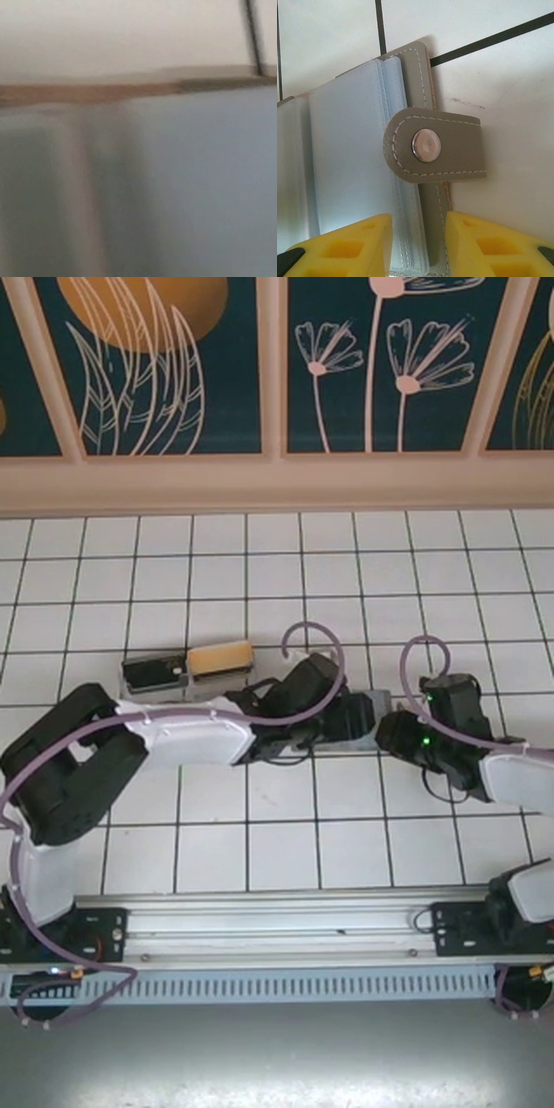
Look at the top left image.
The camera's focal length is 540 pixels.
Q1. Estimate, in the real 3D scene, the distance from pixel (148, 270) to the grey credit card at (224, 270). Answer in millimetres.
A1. 20mm

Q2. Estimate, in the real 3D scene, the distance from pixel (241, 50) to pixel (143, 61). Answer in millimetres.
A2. 30mm

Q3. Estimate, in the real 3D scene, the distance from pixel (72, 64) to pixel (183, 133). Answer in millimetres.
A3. 31mm

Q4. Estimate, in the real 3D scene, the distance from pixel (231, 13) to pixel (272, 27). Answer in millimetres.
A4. 14mm

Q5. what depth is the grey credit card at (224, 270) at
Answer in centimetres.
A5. 12.6cm

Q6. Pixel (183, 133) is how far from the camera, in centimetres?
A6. 12.9cm

